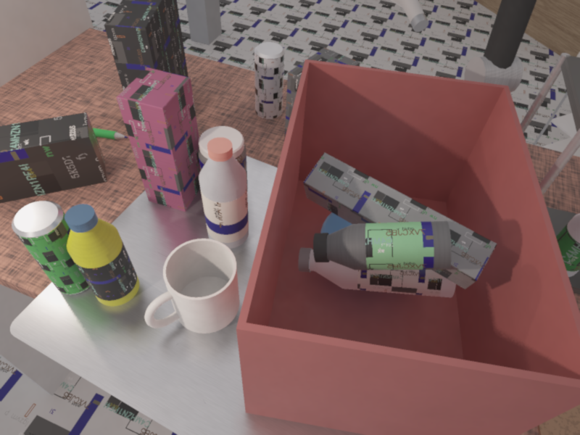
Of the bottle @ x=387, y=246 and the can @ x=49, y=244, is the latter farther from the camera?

Yes.

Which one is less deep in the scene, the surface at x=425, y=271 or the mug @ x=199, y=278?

It's the surface at x=425, y=271.

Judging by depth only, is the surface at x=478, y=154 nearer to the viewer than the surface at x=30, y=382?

Yes.

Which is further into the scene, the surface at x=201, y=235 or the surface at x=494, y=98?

The surface at x=201, y=235.

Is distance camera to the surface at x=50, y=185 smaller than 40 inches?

Yes.

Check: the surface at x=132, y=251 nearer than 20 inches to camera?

No.

